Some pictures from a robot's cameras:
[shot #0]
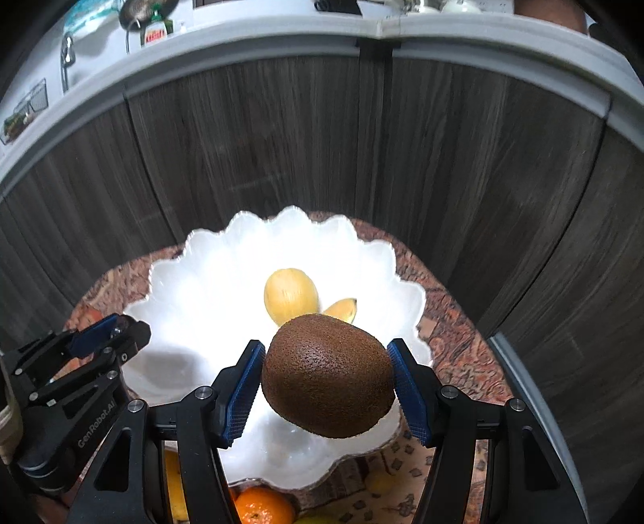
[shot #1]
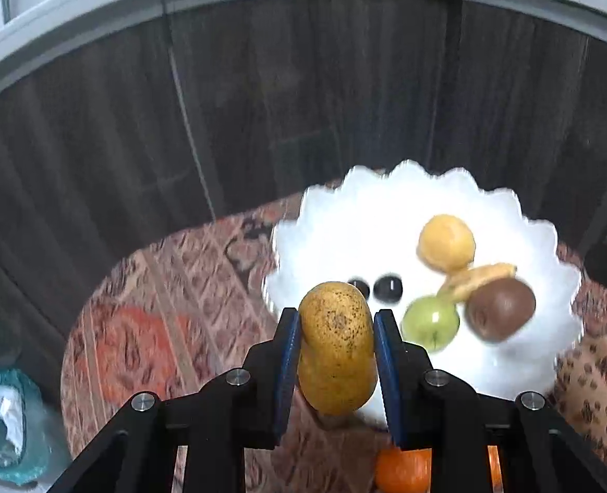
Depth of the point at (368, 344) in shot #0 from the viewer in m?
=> Around 0.098 meters
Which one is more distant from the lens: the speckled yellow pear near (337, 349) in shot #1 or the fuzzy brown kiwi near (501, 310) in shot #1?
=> The fuzzy brown kiwi
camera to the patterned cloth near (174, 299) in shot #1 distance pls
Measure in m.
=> Around 0.323 meters
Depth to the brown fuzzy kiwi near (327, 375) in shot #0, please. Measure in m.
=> Around 0.087 meters
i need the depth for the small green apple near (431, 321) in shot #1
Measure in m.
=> Around 0.232 meters
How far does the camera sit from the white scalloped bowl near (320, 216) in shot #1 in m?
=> Around 0.323 meters
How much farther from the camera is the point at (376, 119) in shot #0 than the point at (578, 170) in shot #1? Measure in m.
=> 0.101 meters
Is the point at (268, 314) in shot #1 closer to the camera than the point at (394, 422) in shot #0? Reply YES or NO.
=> NO
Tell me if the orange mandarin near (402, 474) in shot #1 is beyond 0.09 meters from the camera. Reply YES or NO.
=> YES
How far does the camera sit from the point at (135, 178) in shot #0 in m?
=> Around 0.317 meters
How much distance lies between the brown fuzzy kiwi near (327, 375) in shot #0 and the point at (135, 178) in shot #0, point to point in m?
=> Around 0.458 meters
